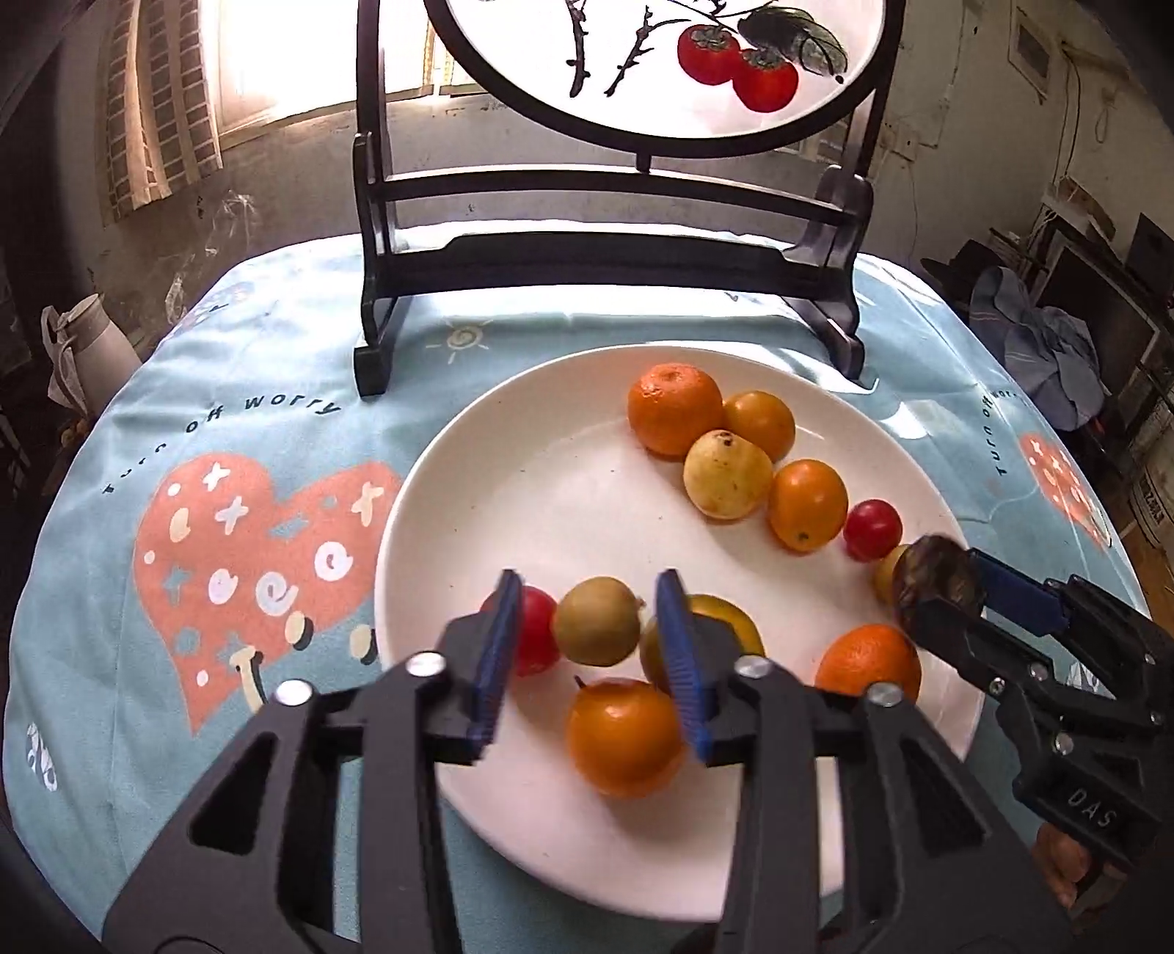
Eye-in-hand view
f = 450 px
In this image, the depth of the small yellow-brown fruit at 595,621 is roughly 108 mm.
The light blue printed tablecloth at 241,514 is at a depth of 167 mm.
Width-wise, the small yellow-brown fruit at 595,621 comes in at 23 mm.
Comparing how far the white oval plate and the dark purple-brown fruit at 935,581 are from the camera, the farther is the white oval plate.
